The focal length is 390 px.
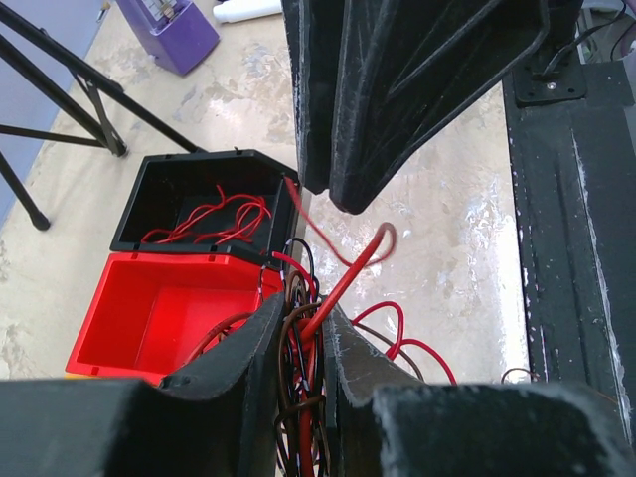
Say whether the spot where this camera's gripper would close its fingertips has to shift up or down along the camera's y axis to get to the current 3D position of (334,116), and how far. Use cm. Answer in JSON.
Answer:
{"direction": "up", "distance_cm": 6.3}

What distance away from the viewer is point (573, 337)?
330 mm

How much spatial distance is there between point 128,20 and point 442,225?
1.866 ft

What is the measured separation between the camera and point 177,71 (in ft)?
1.988

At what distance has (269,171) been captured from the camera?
1.395 ft

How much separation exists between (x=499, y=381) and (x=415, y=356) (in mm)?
73

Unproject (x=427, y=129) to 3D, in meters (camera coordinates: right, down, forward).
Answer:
(0.032, -0.035, 0.120)

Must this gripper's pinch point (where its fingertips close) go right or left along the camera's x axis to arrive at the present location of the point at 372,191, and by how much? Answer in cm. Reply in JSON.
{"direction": "right", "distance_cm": 2.3}

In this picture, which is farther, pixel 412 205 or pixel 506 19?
pixel 412 205

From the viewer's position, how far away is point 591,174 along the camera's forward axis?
1.252 feet

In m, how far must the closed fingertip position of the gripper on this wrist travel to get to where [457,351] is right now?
0.253

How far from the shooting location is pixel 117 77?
661 mm

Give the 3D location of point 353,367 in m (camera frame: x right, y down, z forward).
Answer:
(0.006, 0.026, 0.082)

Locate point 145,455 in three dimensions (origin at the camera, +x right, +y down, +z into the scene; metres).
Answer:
(-0.021, 0.025, 0.044)

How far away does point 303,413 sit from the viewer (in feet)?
0.329

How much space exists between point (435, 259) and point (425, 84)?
30.0cm

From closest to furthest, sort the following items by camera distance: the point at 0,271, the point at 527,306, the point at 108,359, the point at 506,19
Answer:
1. the point at 506,19
2. the point at 527,306
3. the point at 108,359
4. the point at 0,271

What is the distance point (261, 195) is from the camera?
18.56 inches

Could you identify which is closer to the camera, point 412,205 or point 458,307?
point 458,307

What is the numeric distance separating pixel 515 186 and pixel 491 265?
3.64 inches

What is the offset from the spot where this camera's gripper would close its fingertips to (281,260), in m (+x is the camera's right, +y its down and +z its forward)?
(-0.035, -0.005, 0.243)

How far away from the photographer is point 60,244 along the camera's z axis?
0.528 metres

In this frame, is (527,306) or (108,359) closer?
(527,306)

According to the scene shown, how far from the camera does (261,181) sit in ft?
1.457

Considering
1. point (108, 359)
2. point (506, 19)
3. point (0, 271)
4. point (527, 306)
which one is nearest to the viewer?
point (506, 19)

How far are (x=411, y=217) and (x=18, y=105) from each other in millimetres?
658

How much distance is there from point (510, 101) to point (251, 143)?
0.322 meters
